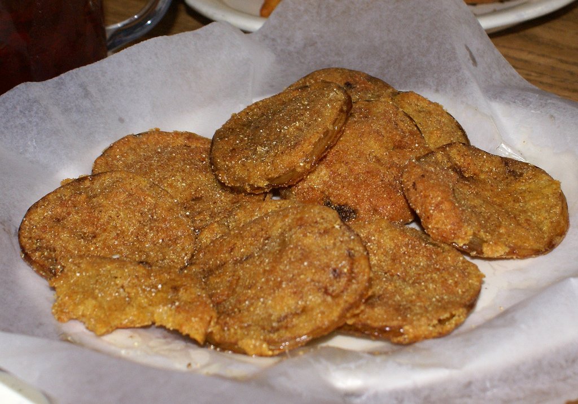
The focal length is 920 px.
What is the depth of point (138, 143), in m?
0.452
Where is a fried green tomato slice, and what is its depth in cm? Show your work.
Pixel: (283, 280)
Endpoints: (215, 309), (363, 246)
Size in pixels = sqrt((363 - 215)^2 + (309 - 246)^2) = 161 px
Real size ≈ 6.2 cm
Depth = focal length * real size / size in pixels = 920 * 6.2 / 161 = 35.4 cm
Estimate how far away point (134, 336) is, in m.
0.360
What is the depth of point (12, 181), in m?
0.425
